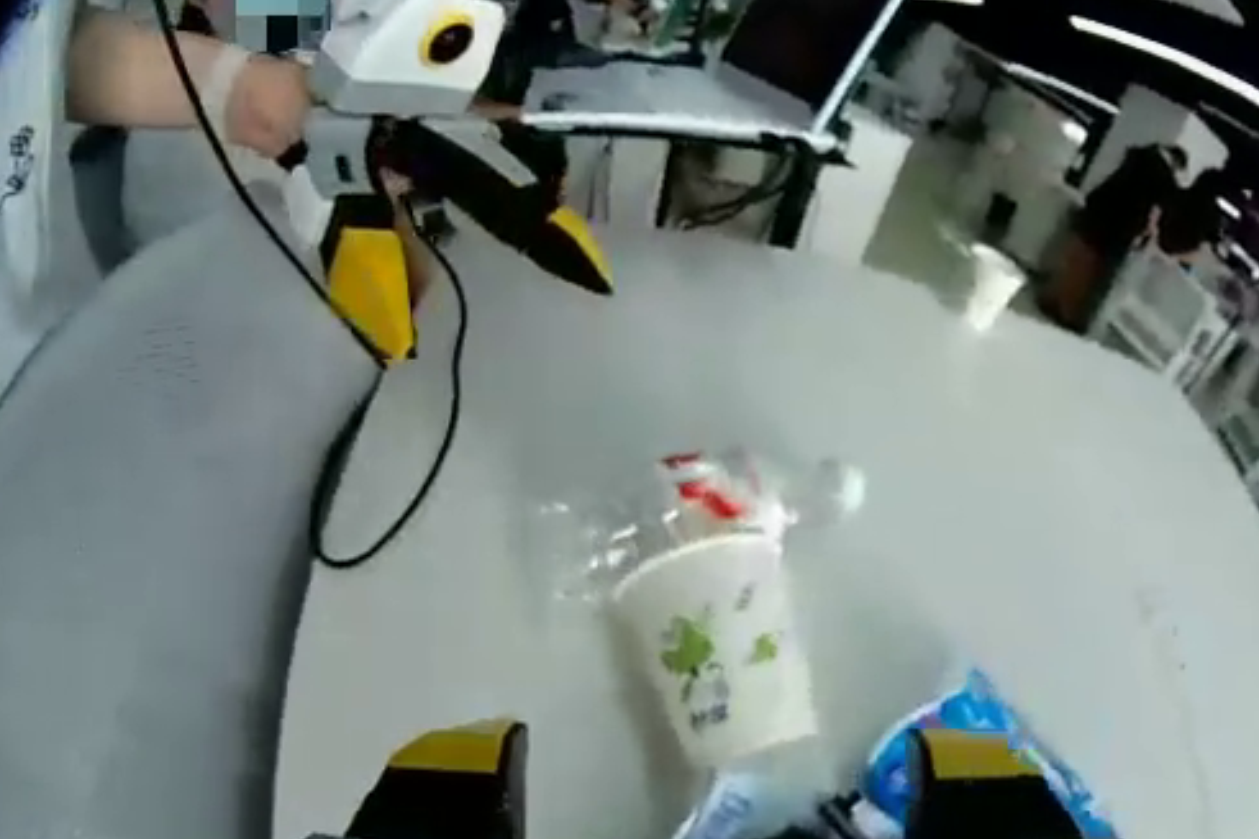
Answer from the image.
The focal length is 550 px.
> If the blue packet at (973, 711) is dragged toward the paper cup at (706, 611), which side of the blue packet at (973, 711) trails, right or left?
right
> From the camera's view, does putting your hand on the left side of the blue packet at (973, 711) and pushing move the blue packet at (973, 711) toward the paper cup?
no
